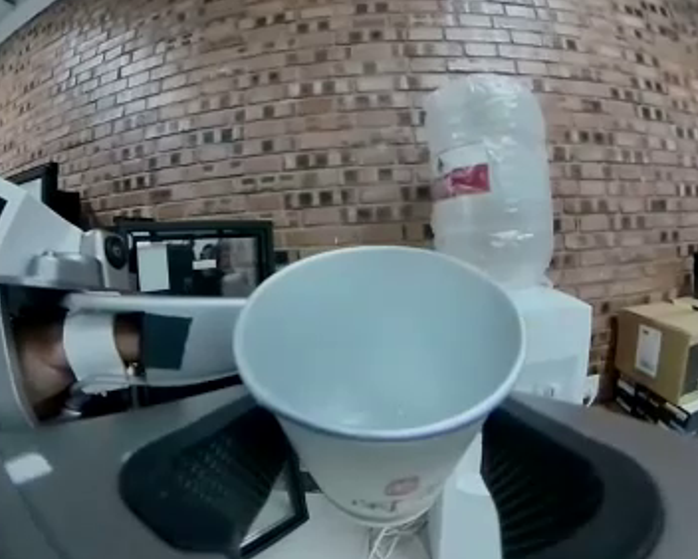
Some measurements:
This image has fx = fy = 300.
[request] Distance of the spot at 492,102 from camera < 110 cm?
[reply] Yes.
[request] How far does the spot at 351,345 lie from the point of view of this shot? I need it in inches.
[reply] The spot at 351,345 sits about 4.0 in away.
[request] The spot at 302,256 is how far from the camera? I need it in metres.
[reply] Close to 0.936 m.
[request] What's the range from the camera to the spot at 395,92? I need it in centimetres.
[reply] Somewhere near 81.6 cm.
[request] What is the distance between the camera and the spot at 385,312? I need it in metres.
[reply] 0.098 m from the camera.
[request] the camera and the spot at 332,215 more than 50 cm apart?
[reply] Yes.
